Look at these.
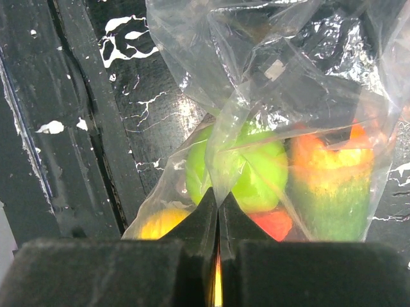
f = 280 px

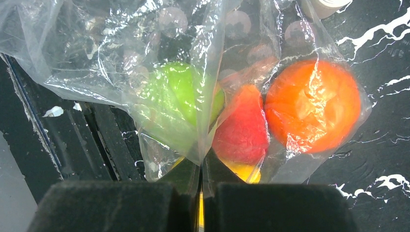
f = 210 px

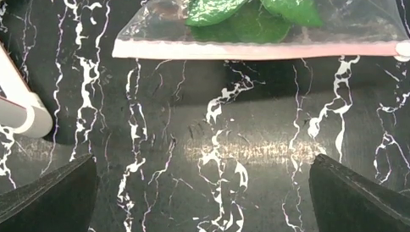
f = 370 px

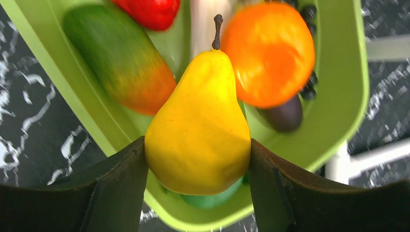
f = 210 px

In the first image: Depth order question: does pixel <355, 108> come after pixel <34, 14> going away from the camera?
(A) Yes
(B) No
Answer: B
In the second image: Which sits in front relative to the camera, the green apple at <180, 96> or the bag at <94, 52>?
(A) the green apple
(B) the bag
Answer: A
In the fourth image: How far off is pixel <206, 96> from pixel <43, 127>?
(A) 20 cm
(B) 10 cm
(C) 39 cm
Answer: A
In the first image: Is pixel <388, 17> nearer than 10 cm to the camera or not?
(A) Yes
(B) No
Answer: B
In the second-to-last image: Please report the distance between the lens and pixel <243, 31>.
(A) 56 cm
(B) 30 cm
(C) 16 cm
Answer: B
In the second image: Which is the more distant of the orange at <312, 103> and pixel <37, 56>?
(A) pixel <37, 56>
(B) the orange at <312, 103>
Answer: A
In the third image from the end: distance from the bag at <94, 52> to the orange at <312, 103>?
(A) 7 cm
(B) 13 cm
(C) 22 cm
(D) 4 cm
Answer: C
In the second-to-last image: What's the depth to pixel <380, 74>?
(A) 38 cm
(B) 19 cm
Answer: A
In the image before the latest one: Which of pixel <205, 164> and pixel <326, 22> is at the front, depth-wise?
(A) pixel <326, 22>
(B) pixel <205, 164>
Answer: A
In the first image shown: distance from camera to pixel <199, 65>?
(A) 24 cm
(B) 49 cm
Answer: A
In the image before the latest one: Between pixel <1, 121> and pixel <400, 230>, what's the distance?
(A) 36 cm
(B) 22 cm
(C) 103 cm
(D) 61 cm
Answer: A
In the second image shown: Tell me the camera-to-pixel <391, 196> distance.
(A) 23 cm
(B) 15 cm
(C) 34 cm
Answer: A
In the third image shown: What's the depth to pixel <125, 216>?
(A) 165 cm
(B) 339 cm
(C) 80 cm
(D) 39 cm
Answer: D
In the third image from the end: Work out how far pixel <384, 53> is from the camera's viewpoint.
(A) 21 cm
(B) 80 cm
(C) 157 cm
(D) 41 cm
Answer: A
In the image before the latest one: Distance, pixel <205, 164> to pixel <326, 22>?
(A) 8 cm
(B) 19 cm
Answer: B
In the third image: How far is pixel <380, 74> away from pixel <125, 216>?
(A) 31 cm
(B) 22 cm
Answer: A
